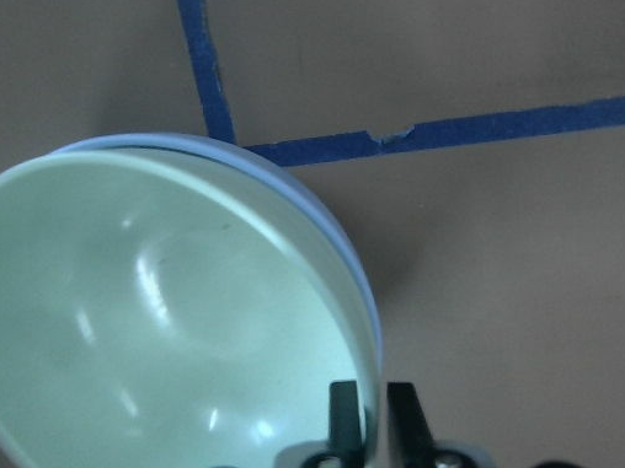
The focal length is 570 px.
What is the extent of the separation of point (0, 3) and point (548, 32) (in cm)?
19.2

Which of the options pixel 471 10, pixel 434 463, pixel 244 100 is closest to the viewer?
pixel 434 463

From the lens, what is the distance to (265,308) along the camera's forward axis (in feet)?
0.709

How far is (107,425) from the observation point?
0.685ft

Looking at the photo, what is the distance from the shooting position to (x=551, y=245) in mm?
209

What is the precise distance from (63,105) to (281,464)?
0.153 meters

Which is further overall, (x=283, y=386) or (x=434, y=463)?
(x=283, y=386)

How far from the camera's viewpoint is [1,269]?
0.185m

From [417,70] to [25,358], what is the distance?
0.164m

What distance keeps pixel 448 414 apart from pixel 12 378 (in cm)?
16.8

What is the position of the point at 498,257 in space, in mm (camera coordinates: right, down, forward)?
(70, 9, 214)

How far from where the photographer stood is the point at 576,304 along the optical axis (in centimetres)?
21.7

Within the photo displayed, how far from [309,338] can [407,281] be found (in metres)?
0.045

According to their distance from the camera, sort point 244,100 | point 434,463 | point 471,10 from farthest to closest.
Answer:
point 244,100 → point 471,10 → point 434,463

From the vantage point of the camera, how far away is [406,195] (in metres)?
0.211

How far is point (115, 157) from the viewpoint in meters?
0.163

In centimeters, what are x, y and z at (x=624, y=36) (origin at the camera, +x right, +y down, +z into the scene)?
(10.0, -6.4, 17.8)

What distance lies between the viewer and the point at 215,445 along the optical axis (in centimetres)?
21.7

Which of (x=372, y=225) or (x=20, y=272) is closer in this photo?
(x=20, y=272)

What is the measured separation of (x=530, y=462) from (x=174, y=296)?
6.62 inches

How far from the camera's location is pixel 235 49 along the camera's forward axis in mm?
200

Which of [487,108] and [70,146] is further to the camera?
[70,146]

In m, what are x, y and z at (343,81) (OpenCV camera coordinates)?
(0.011, -0.053, 0.198)
